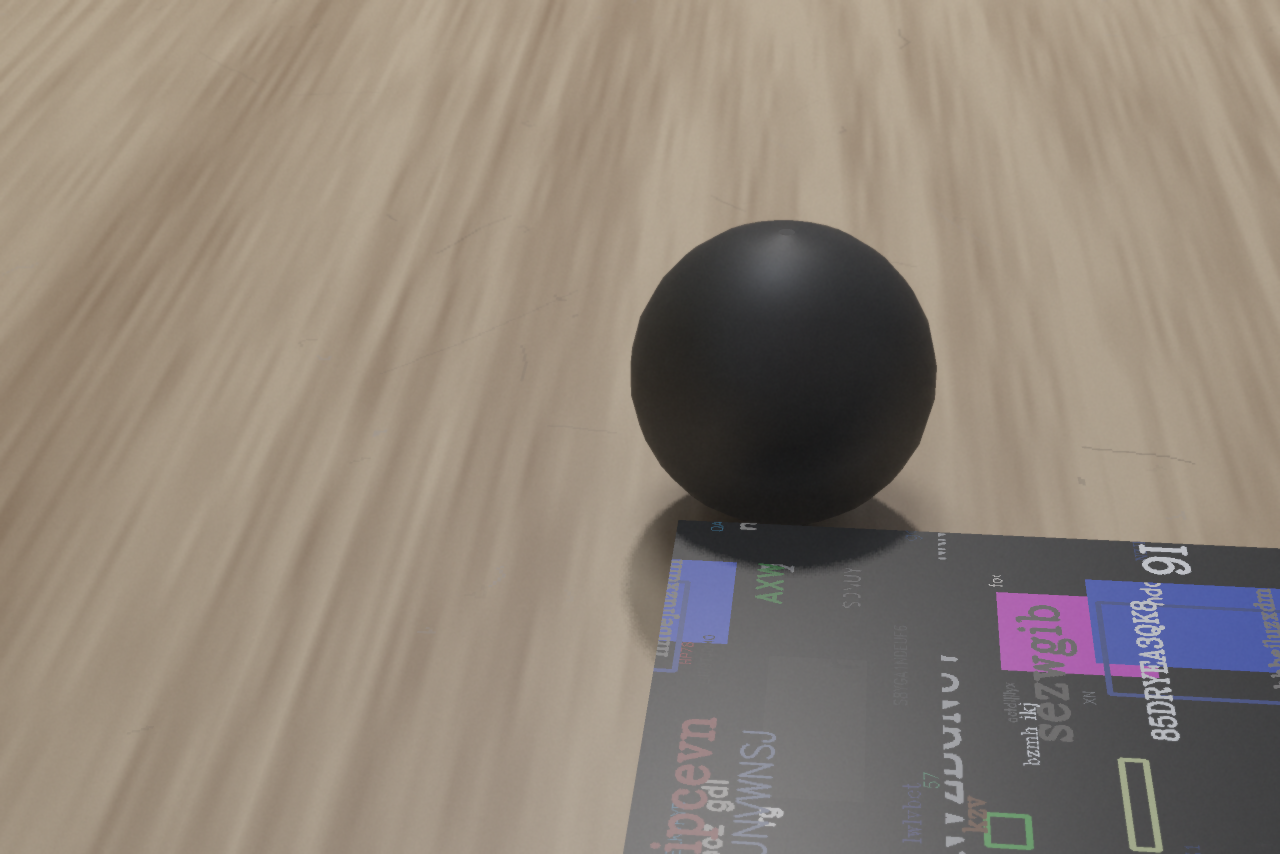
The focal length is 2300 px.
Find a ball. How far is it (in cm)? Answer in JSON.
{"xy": [783, 372], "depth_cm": 30.1}
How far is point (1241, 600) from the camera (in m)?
0.286
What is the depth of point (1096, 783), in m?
0.253
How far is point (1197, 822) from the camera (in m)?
0.247
